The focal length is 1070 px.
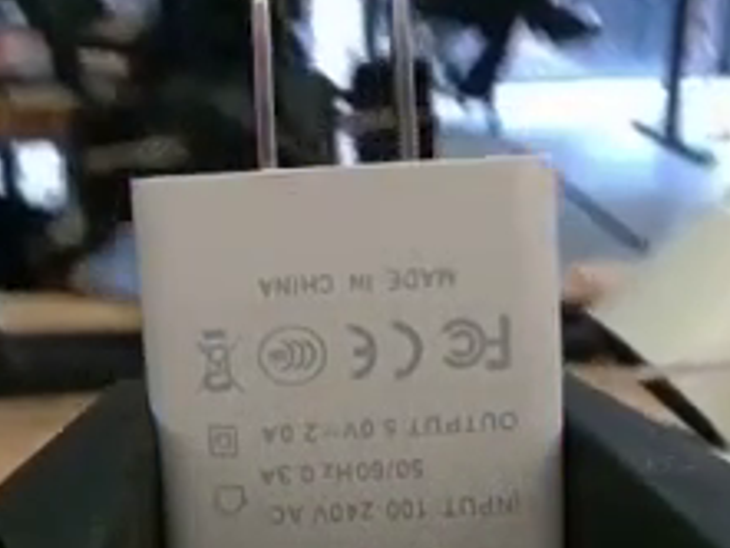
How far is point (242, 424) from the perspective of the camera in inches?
3.61

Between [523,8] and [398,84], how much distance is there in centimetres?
362.1

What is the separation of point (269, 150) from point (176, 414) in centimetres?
36.5

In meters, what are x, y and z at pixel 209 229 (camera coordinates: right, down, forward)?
(-0.013, -0.004, 0.091)

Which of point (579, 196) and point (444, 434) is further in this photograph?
point (579, 196)

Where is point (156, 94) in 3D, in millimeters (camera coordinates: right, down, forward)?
(-104, -90, 525)

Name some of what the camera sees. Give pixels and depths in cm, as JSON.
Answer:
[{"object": "white plug adapter", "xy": [358, 427], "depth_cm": 9.2}]

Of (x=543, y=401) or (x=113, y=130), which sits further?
(x=113, y=130)

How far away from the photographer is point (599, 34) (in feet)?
14.240

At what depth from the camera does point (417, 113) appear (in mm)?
566

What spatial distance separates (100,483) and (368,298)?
27 mm

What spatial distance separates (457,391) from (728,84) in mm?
4670

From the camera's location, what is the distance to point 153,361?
0.302 ft

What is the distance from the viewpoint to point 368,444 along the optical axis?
0.302 ft

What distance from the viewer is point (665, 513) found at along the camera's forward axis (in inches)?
3.02

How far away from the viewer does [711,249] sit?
58.2 cm

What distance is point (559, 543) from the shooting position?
0.310ft

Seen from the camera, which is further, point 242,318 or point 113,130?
point 113,130
